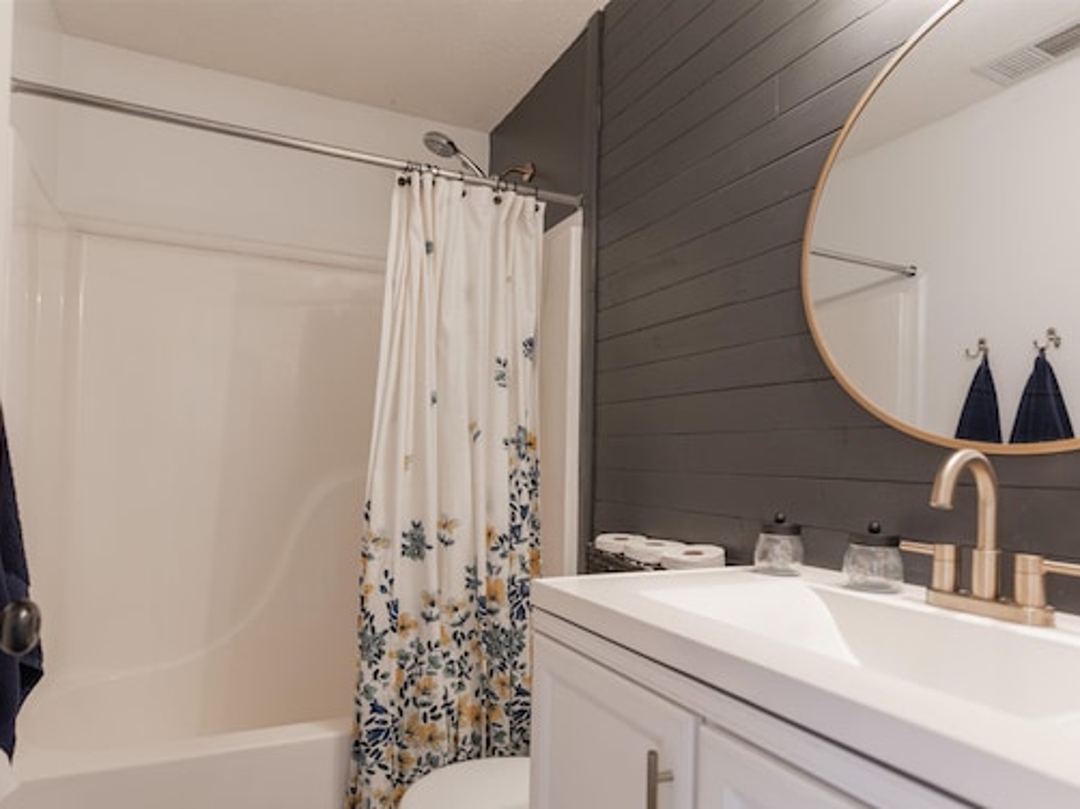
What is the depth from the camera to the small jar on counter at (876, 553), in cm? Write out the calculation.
Edges: (872, 521), (872, 592)
Actual size parallel to the image plane: about 10.8 cm
Size in pixels = 592 - 521 = 71 px
Focal length: about 620 px
Depth = focal length * actual size / size in pixels = 620 * 10.8 / 71 = 94.3 cm
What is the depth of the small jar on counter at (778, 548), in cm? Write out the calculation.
Edges: (780, 512), (780, 575)
Actual size parallel to the image plane: about 11.2 cm
Size in pixels = 575 - 512 = 63 px
Depth = focal length * actual size / size in pixels = 620 * 11.2 / 63 = 110.2 cm
